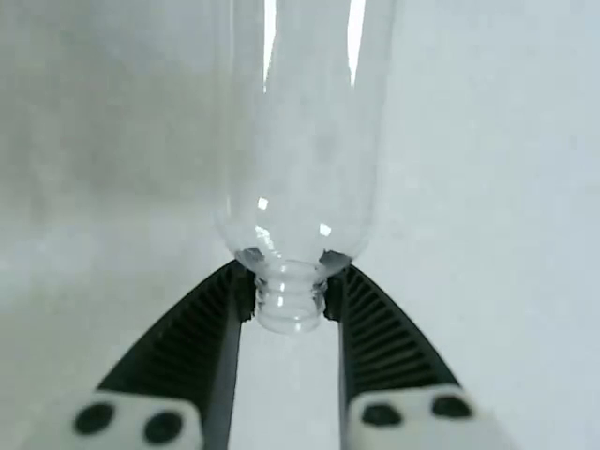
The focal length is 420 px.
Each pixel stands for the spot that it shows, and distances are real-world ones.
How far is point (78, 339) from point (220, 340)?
64 mm

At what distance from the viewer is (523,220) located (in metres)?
0.208

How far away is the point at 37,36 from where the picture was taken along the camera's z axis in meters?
0.116

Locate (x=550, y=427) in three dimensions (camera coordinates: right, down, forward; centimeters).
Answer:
(14.5, 12.1, 25.3)

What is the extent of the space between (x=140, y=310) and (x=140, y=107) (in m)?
0.066

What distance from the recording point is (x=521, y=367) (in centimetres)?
22.9

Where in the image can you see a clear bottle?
[300, 142]

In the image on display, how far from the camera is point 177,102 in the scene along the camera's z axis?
0.135 m

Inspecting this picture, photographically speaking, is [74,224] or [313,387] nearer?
[74,224]

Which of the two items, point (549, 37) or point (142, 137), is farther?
point (549, 37)

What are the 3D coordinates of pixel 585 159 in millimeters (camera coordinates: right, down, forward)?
(143, -34, 218)

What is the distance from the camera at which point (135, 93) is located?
129mm

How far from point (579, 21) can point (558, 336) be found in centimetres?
16.3

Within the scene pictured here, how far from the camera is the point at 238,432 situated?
0.548ft

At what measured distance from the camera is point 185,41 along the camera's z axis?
0.132 meters

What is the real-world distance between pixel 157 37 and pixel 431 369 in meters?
0.120

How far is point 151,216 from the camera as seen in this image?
140 millimetres

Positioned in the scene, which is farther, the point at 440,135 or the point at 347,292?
the point at 440,135
